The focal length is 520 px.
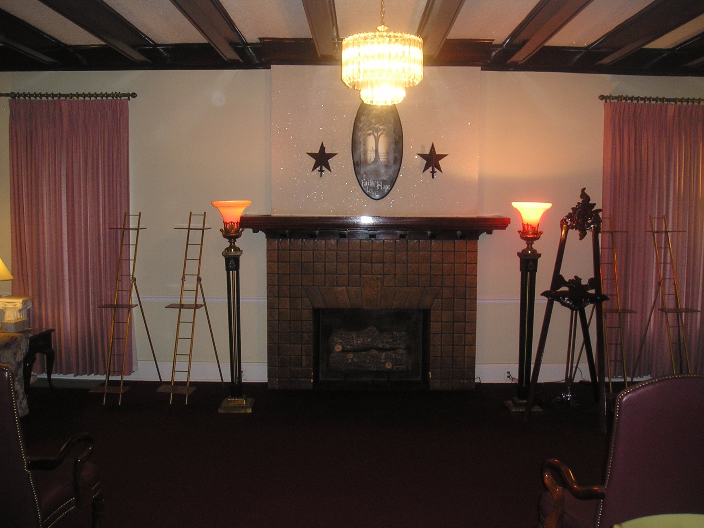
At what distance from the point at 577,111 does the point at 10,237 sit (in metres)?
5.19

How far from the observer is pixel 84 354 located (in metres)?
4.63

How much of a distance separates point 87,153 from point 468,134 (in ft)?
10.8

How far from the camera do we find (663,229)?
14.9 ft

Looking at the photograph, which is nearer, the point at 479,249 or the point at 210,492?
the point at 210,492

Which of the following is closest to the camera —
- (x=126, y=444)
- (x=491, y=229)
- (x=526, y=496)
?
(x=526, y=496)

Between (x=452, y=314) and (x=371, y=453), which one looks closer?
(x=371, y=453)

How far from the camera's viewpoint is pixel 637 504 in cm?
180

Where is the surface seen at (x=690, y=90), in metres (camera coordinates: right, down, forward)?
(2.99, -1.53, 4.58)

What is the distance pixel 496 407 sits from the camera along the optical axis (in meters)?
4.16

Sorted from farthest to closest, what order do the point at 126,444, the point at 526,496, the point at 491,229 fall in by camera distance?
the point at 491,229 → the point at 126,444 → the point at 526,496

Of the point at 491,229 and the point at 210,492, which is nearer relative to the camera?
the point at 210,492

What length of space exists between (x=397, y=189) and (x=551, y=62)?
5.54 feet

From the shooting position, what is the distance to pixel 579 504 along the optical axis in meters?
2.10

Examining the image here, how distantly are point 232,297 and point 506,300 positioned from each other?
2406mm

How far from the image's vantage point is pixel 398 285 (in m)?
4.49

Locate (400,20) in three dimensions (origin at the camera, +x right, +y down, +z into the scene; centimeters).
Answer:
(34, -171, 365)

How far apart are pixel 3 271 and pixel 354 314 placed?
281 centimetres

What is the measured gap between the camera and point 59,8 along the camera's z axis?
3.19m

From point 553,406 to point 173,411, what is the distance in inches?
118

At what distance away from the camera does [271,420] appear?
153 inches

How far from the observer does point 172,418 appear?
3908 mm

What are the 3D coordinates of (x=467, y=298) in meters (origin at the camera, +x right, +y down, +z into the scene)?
(1.01, 0.30, 4.50)
